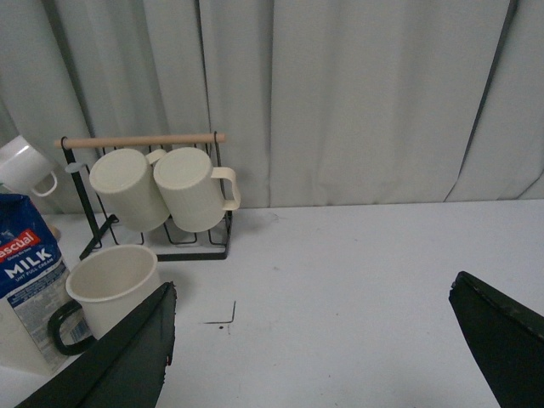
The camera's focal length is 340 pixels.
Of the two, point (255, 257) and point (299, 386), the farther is point (255, 257).
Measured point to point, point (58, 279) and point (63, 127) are 11.6 inches apart.
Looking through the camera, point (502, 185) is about 25.3 inches away.
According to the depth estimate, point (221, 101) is 20.5 inches from the camera.
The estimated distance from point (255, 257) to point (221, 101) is 9.7 inches.
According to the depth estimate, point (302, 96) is 20.6 inches from the camera.
